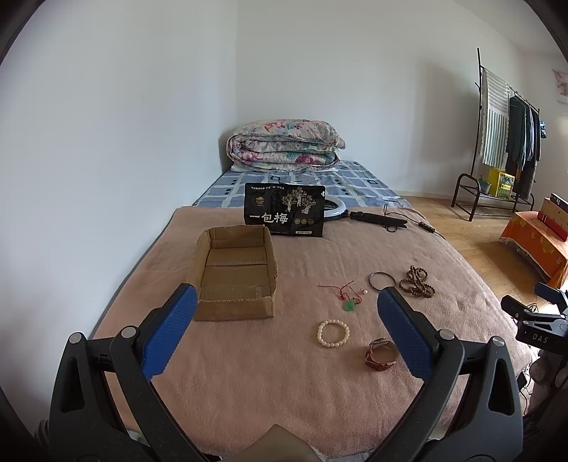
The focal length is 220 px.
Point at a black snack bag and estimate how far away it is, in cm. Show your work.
Pixel: (290, 209)
Endpoints: (244, 206), (323, 211)
Size in the image = sqrt((323 - 244)^2 + (211 - 206)^2) = 79 px
True size ≈ 23.4 cm
Distance from the camera = focal length * true size / size in the image = 220 * 23.4 / 79 = 65.2 cm
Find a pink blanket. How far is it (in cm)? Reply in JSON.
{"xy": [233, 379], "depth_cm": 27.1}
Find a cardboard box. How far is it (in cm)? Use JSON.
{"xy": [233, 272], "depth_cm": 49.5}
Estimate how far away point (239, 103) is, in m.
1.585
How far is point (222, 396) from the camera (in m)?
0.241
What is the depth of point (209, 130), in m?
1.065
